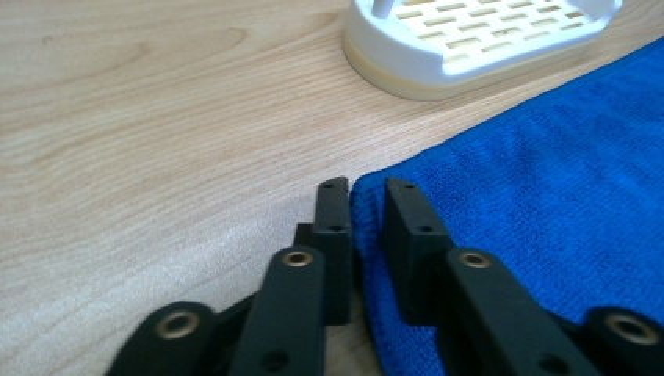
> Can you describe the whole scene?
A black two-fingered gripper reaches in from the bottom of the view, with its fingertips at the corner of a blue cloth. The cloth lies on a light wood-grain surface. Near the top is a white and cream object with rows of slots, partly cut off by the edge of the photo.
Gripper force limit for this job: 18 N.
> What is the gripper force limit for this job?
18 N
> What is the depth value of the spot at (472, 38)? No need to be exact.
Around 6 in.
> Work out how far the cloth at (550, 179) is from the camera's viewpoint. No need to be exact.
Around 5 in.
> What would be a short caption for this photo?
Robot gripper at the edge of a blue cloth
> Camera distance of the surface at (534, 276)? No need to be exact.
Around 4 in.
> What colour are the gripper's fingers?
Black
